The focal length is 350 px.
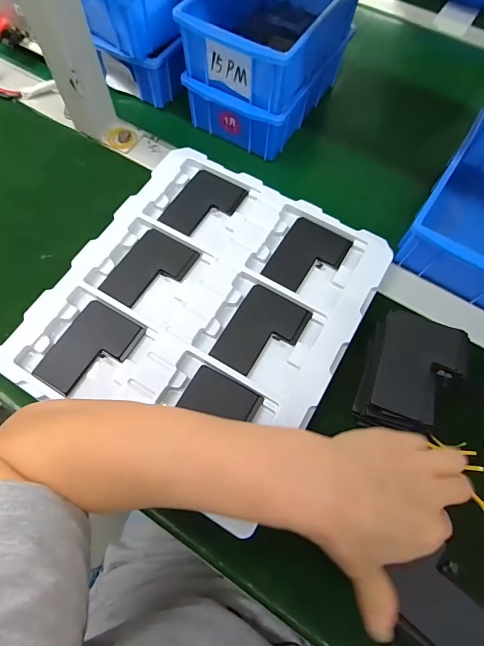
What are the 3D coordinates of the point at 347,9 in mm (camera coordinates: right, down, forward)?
(117, -349, 414)

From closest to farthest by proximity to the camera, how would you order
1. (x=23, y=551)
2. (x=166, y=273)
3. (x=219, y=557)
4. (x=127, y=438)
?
1. (x=23, y=551)
2. (x=127, y=438)
3. (x=219, y=557)
4. (x=166, y=273)

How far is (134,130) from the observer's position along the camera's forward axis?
1.511ft

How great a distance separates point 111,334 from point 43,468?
0.500ft

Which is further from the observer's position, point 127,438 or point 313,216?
point 313,216

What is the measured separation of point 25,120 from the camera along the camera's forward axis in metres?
0.459

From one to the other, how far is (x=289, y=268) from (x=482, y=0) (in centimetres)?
62.7

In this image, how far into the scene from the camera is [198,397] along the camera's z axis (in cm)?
31.8

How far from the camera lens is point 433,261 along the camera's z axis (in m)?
0.367

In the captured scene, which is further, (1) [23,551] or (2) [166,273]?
(2) [166,273]

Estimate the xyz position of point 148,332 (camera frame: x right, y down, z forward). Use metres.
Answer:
(-0.091, 0.010, 0.337)

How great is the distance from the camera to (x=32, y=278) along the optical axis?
0.376 meters

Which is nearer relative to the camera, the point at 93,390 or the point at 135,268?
the point at 93,390

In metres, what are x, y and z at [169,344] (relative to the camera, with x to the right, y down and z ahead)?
(-0.069, 0.021, 0.331)

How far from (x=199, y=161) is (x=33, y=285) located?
237 mm

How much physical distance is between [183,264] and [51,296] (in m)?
0.135

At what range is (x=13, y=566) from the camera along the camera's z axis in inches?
6.50

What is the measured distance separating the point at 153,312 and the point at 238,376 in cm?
10.5

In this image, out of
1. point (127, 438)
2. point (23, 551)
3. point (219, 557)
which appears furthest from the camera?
point (219, 557)

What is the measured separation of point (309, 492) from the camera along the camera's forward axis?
190 mm

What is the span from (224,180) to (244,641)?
427 millimetres

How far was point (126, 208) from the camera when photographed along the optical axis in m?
0.391

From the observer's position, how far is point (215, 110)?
43.1cm
